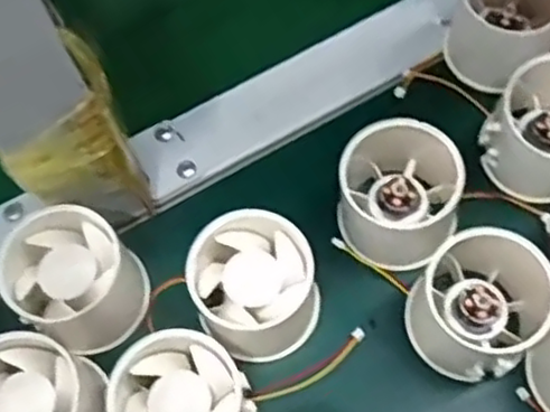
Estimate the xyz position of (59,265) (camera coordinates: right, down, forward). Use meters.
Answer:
(-0.093, 0.026, 0.325)

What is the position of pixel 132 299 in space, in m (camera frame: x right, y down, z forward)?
(-0.066, 0.043, 0.349)

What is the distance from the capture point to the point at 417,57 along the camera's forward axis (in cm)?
40.0

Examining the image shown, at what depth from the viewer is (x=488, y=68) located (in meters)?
0.39

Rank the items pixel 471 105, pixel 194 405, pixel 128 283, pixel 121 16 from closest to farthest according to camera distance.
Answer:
pixel 194 405 → pixel 128 283 → pixel 471 105 → pixel 121 16

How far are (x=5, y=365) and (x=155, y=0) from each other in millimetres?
227

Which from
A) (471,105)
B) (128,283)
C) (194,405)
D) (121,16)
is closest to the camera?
(194,405)

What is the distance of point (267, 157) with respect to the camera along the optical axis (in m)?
0.39

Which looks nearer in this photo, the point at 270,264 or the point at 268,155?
the point at 270,264

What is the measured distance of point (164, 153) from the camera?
1.263 ft

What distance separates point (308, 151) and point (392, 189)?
0.07 meters

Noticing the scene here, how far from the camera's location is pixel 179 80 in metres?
0.45

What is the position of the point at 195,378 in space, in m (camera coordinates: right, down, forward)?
(-0.032, 0.070, 0.305)

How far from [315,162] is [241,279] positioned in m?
0.09

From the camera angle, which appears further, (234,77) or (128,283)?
(234,77)

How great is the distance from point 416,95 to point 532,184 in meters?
0.07

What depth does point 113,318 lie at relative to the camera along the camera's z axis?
1.110 ft

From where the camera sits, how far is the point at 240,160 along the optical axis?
0.39 metres

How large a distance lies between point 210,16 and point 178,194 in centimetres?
12.6

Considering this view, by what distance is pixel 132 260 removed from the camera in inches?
14.09

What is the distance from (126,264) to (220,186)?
0.208 feet

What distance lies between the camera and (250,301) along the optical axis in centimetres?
31.5

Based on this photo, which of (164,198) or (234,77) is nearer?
(164,198)
